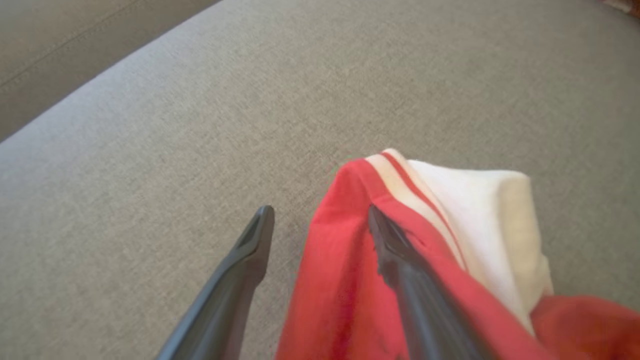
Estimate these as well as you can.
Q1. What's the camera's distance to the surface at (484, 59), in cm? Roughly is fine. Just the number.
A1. 15

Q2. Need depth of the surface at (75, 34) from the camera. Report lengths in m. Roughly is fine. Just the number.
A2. 0.25

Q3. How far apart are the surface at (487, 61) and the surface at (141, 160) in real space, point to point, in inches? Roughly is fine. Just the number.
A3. 9

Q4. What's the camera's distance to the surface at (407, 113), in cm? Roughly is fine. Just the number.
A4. 14

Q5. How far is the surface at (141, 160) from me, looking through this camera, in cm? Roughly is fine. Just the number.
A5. 14

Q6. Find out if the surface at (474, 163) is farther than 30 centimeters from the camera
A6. No

